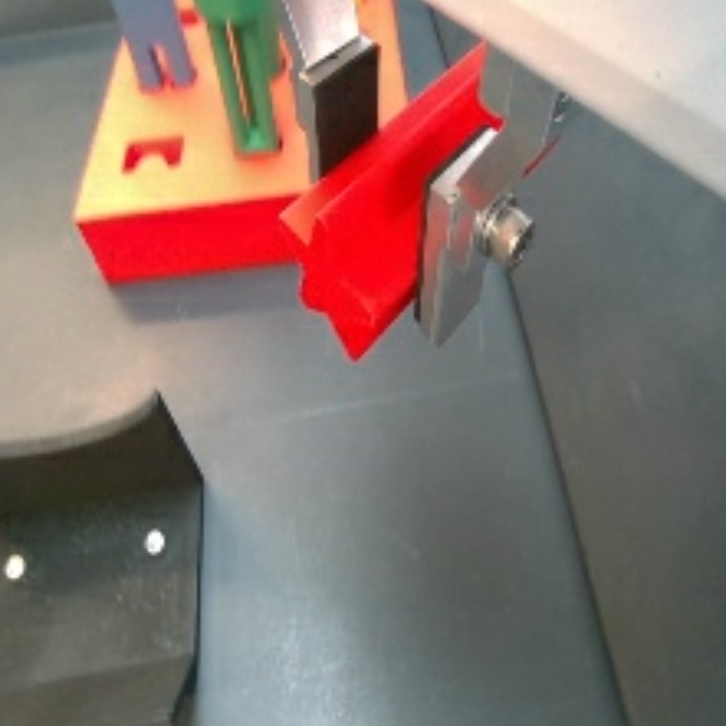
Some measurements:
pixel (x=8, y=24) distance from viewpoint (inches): 20.7
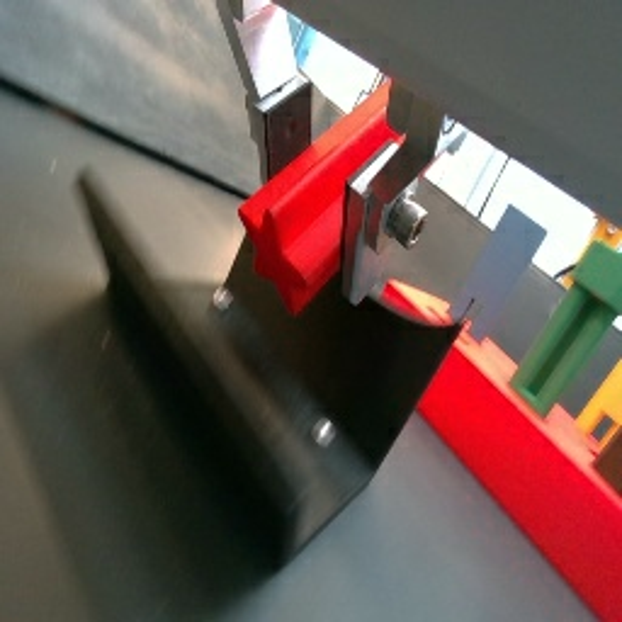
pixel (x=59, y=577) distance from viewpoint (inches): 3.3
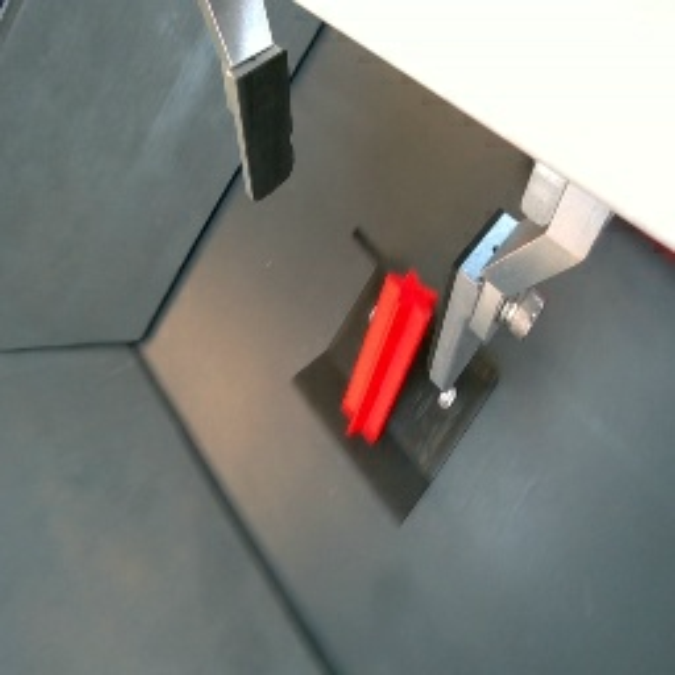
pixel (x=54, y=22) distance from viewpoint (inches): 13.8
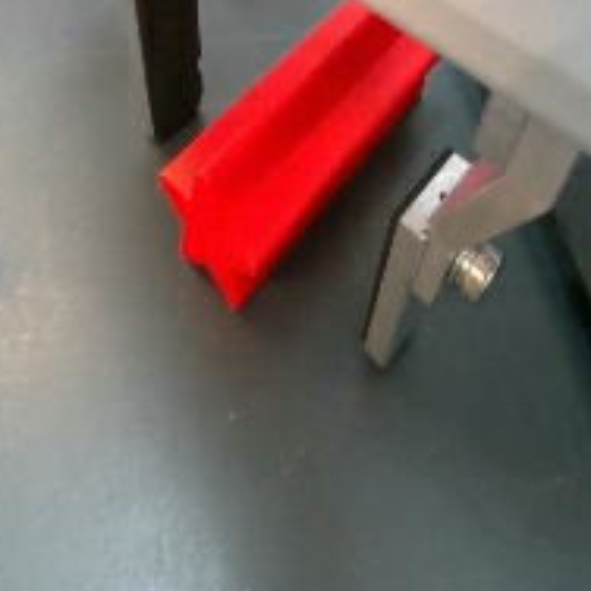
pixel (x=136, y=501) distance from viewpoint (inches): 4.4
